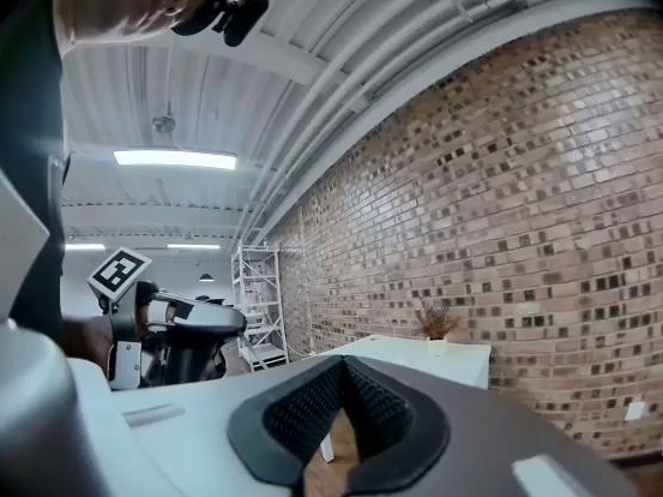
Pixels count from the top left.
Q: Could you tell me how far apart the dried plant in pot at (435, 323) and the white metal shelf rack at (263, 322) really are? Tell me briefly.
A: Close to 303.4 cm.
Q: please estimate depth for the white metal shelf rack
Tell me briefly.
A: The camera is 302.6 cm from the white metal shelf rack.
